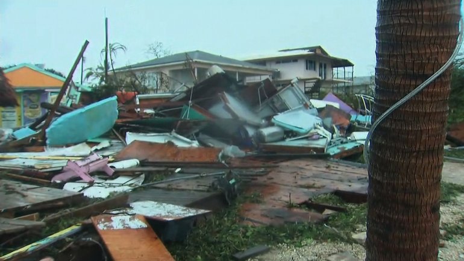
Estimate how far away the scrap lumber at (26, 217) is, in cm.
356.1
